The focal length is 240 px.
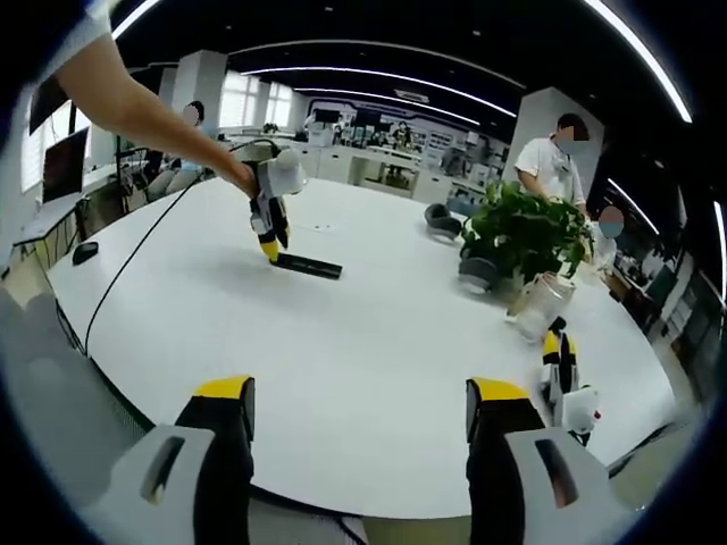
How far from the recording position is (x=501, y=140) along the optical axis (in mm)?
3625

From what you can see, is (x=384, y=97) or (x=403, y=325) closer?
(x=403, y=325)

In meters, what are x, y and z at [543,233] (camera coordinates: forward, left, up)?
(0.439, -0.427, 0.094)

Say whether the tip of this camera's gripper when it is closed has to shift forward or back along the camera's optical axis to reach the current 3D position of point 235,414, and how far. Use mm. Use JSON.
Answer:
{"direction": "back", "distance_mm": 56}

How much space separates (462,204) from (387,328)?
2.566 m

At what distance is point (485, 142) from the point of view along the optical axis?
3738 millimetres

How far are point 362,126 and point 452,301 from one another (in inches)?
183.78

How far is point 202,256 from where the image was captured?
43.8 cm

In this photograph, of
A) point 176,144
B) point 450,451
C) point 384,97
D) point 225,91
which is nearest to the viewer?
point 450,451

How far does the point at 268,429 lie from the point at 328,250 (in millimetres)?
415

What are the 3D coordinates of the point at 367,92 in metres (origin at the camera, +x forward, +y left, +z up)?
(3.786, -0.114, 3.607)

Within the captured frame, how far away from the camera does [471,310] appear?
1.530 feet

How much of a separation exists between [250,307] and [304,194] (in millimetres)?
641

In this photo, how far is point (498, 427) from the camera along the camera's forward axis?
2.52 inches

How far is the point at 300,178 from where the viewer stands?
35.5 cm

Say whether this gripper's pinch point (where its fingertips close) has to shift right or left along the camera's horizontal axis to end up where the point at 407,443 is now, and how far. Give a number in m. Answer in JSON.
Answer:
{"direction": "right", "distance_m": 0.042}

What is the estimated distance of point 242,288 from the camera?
388 mm

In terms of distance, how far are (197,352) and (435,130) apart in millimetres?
4963

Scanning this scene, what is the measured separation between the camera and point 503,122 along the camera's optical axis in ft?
10.789

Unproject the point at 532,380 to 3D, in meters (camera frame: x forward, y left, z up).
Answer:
(0.320, -0.308, -0.195)

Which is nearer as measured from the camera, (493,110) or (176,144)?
(176,144)

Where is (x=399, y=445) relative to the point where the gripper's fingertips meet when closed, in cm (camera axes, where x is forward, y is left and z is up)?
(9.4, -3.2, -14.3)

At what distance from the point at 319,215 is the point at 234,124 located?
4504mm

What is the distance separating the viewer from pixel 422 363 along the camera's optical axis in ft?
1.090

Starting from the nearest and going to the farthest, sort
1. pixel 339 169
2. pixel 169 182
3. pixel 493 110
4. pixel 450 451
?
pixel 450 451
pixel 169 182
pixel 339 169
pixel 493 110

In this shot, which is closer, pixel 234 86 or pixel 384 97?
pixel 234 86

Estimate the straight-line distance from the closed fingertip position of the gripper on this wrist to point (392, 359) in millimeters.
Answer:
218
